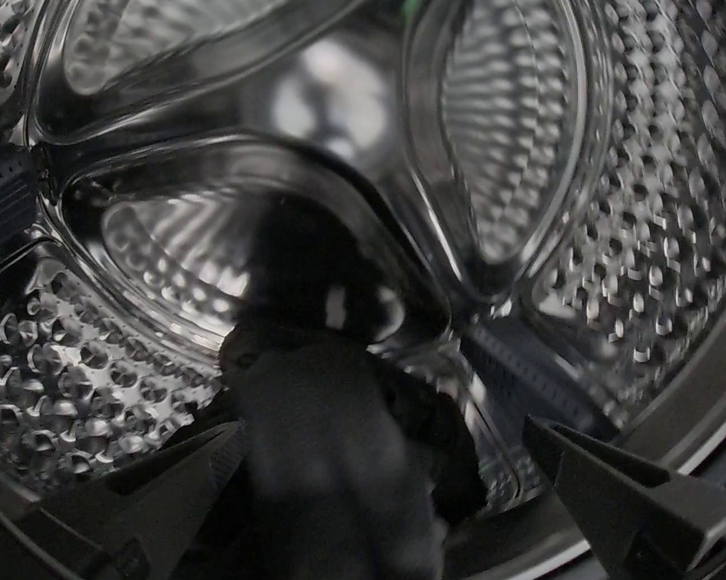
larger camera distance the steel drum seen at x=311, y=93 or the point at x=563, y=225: The point at x=563, y=225
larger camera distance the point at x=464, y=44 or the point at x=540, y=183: The point at x=540, y=183
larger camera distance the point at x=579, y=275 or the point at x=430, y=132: The point at x=579, y=275
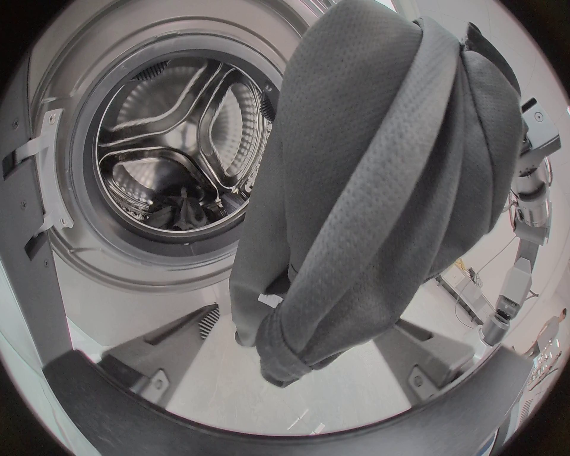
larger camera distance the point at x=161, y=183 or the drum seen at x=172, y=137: The point at x=161, y=183
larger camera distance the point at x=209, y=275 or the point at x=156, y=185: The point at x=156, y=185
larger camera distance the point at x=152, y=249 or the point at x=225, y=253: The point at x=225, y=253
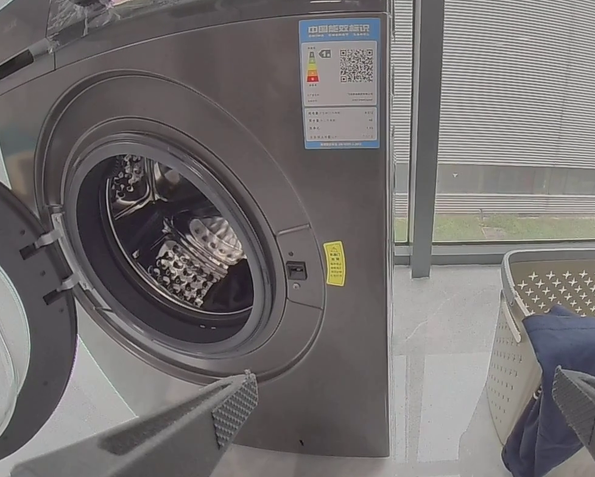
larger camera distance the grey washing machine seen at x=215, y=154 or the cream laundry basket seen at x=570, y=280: The cream laundry basket
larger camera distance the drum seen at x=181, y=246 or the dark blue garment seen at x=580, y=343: The drum
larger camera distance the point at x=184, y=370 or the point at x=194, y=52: The point at x=184, y=370
